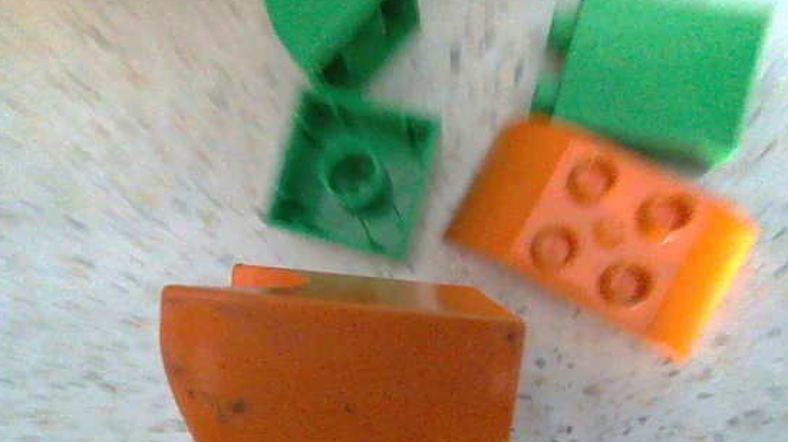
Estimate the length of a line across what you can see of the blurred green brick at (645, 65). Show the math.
Actual span: about 4.1 cm
Edges: (557, 43), (748, 92)
Apparent span = sqrt((748 - 557)^2 + (92 - 43)^2) = 197 px
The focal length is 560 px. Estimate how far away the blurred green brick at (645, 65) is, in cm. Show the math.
Distance = focal length * actual span / apparent span = 560 * 4.1 / 197 = 11.7 cm
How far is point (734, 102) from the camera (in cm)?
11.5
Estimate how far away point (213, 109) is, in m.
0.149
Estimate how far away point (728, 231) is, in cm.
11.5
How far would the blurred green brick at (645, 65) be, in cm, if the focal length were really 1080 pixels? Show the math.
Distance = focal length * actual span / apparent span = 1080 * 4.1 / 197 = 22.5 cm
